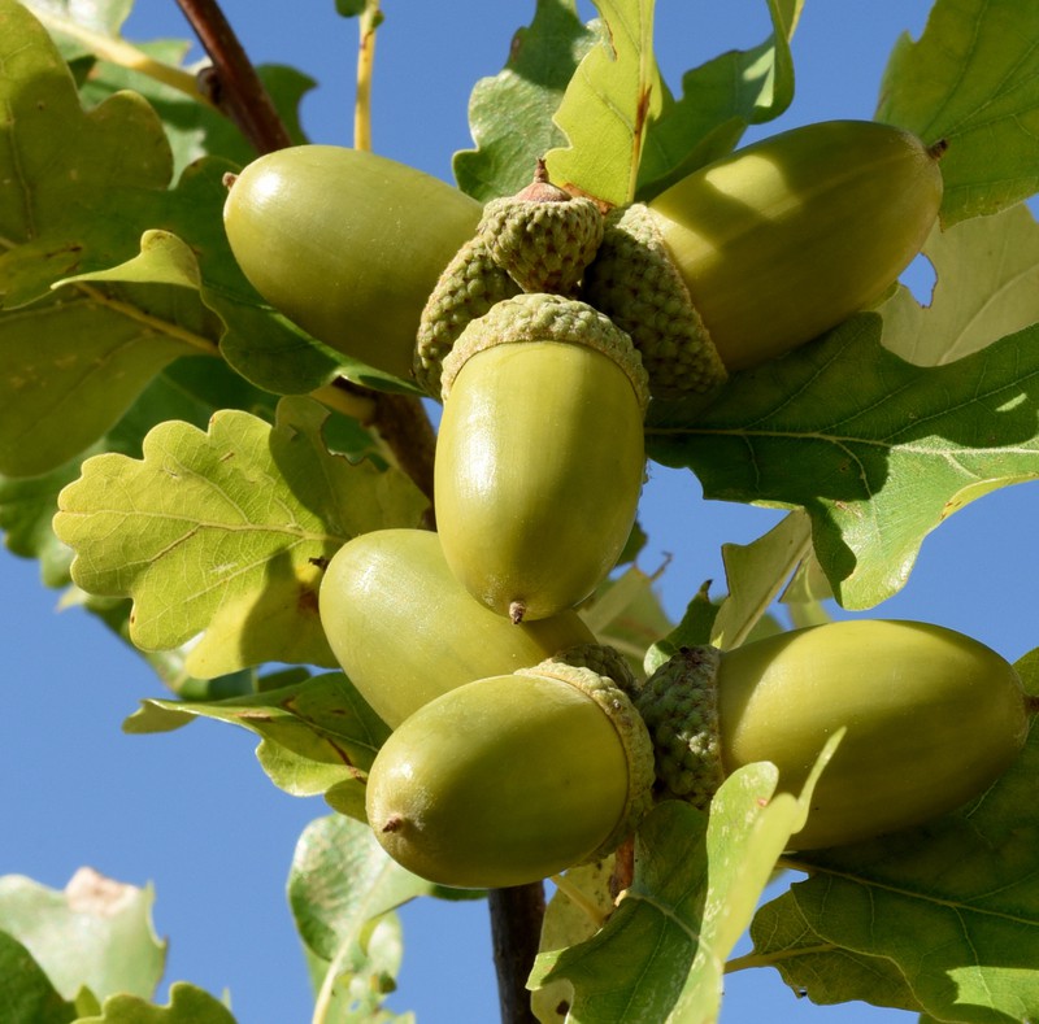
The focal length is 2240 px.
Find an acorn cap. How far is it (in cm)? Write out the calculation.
Location: (547, 329)
Opposite edges: (464, 331), (630, 341)
Span in pixels = sqrt((630 - 464)**2 + (341 - 331)**2) = 166 px
Actual span ~ 1.3 cm
Depth = focal length * actual span / span in pixels = 2240 * 1.3 / 166 = 17.5 cm
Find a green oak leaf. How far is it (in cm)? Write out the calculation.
Location: (226, 534)
Opposite edges: (73, 562), (421, 497)
Span in pixels = sqrt((421 - 73)**2 + (562 - 497)**2) = 354 px
Actual span ~ 3.2 cm
Depth = focal length * actual span / span in pixels = 2240 * 3.2 / 354 = 20.2 cm
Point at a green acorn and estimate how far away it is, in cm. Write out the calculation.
Location: (824, 689)
Opposite edges: (640, 713), (1026, 724)
Span in pixels = sqrt((1026 - 640)**2 + (724 - 713)**2) = 386 px
Actual span ~ 2.9 cm
Depth = focal length * actual span / span in pixels = 2240 * 2.9 / 386 = 16.8 cm
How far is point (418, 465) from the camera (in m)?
0.227
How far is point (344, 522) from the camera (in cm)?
20.4
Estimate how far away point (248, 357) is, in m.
0.208
